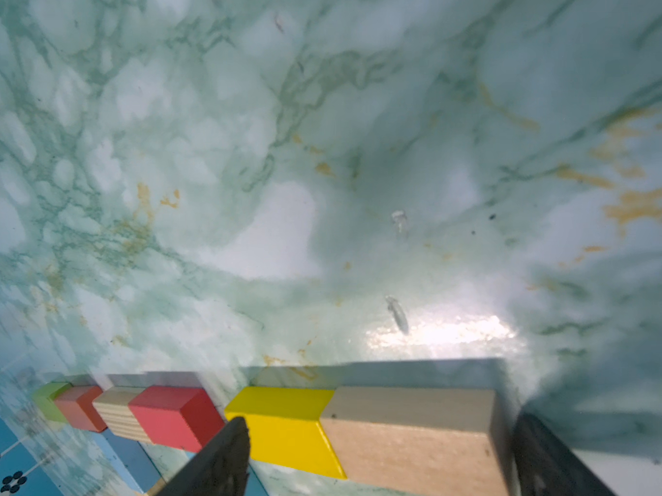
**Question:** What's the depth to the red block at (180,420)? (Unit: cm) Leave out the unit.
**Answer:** 16.4

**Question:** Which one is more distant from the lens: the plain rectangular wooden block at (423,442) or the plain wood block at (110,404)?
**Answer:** plain wood block

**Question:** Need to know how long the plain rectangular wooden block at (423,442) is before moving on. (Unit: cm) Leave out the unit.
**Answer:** 5.8

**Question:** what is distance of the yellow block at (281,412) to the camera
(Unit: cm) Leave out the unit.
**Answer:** 12.4

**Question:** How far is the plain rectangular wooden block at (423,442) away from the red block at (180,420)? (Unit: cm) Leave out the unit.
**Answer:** 13.6

